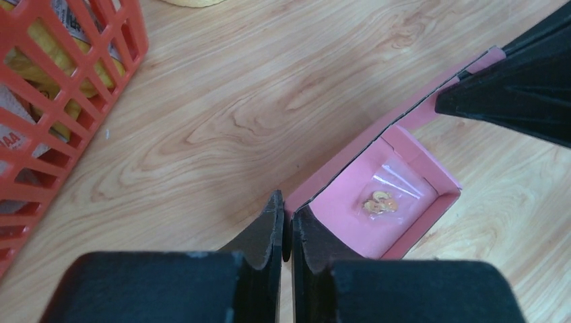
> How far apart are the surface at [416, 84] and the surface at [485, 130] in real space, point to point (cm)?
I get 8.1 centimeters.
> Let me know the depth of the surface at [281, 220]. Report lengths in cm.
Roughly 10.6 centimeters from the viewpoint.
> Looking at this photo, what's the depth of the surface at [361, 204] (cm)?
That's 24.3 centimeters.
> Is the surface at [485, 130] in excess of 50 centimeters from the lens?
no
